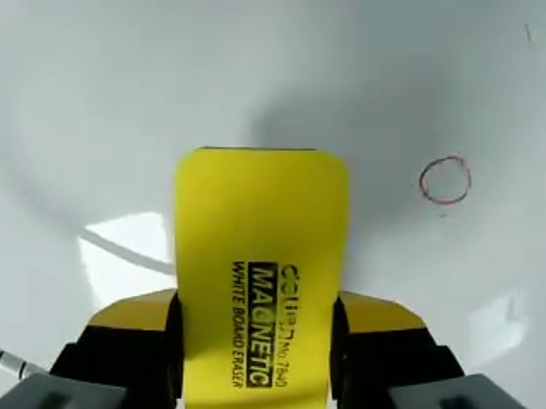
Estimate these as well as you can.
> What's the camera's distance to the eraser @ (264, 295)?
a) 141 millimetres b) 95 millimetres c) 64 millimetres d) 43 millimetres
b)
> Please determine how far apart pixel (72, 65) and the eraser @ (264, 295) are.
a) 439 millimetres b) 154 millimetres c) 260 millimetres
b)
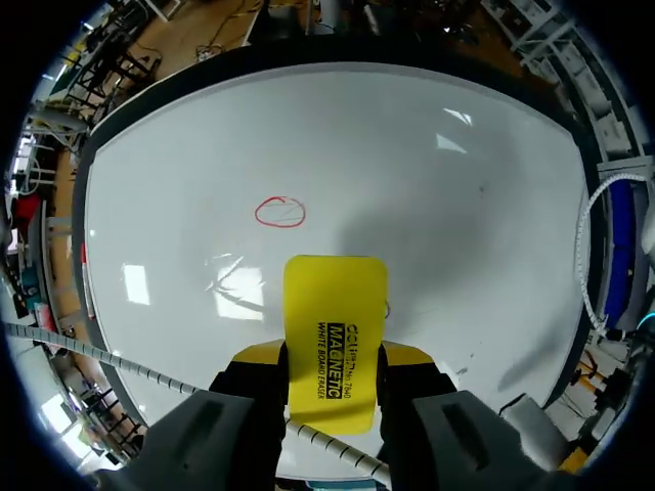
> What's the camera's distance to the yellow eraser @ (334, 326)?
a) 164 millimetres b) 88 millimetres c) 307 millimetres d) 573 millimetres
b)
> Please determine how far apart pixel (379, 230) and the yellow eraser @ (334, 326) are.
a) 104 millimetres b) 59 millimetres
a)
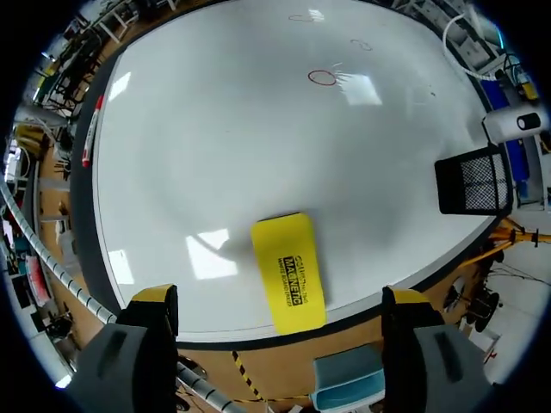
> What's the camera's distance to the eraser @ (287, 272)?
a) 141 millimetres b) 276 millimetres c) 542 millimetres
a)
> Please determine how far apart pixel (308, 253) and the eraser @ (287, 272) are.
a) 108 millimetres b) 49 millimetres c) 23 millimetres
c)
